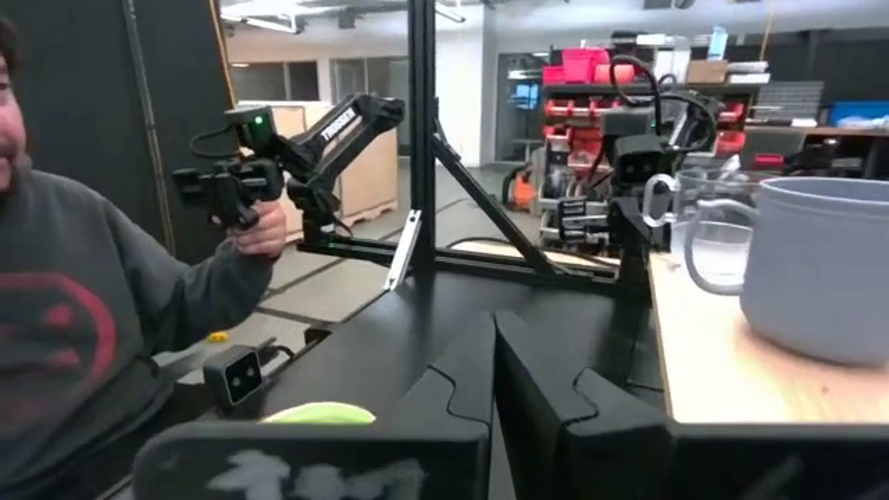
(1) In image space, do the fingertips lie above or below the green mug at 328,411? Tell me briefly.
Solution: The fingertips appear above the green mug at 328,411 in the shot.
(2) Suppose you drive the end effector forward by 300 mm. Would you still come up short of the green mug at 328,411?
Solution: Nope.
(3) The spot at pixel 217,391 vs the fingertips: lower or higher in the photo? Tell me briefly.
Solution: The spot at pixel 217,391 is lower in the photo.
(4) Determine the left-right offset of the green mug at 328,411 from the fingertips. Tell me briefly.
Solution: Close to 84 mm left.
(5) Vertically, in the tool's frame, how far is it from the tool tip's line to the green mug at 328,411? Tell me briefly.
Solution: Moving 136 mm down aligns it.
